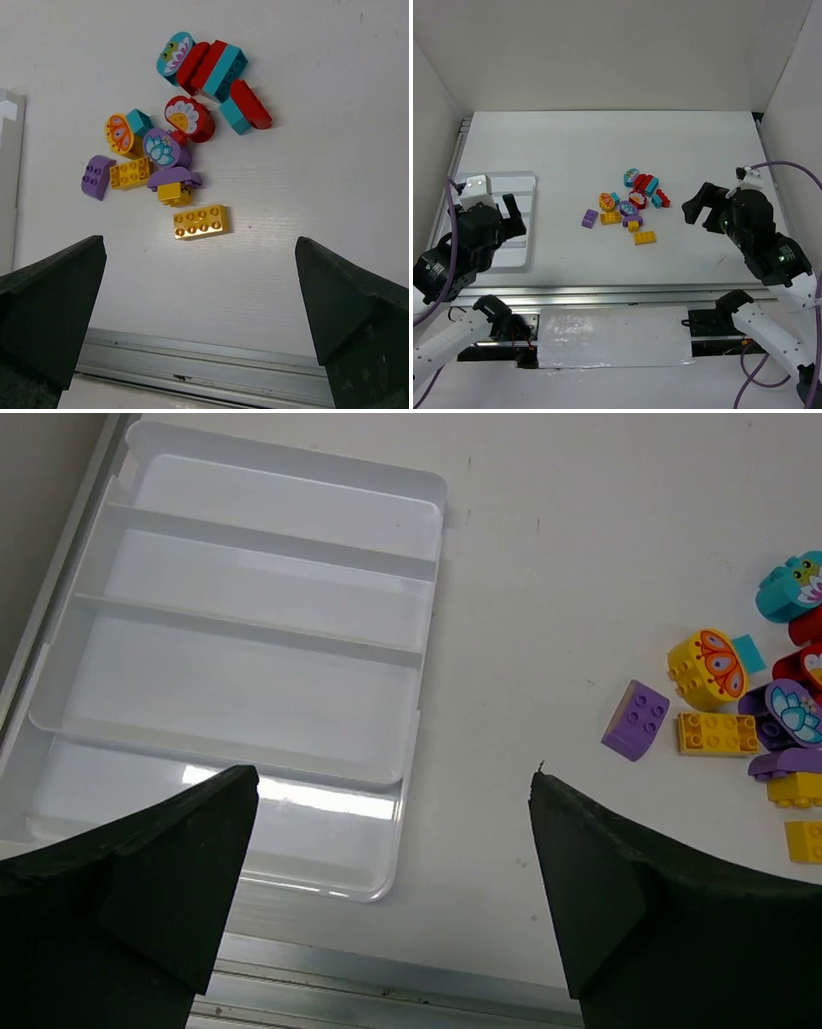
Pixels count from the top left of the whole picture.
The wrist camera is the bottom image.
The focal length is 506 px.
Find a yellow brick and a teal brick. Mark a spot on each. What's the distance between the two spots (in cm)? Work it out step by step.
Yellow brick: pixel (804, 840), depth ≈ 39.0 cm
Teal brick: pixel (786, 589), depth ≈ 42.5 cm
Offset across the image ≈ 20.7 cm
Depth offset = 42.5 - 39.0 = 3.5 cm
Distance = √(offset across the image² + depth offset²) = √(20.7² + 3.5²) = 21.0 cm
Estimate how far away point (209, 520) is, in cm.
40.2
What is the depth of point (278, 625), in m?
0.404
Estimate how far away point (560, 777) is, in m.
0.400
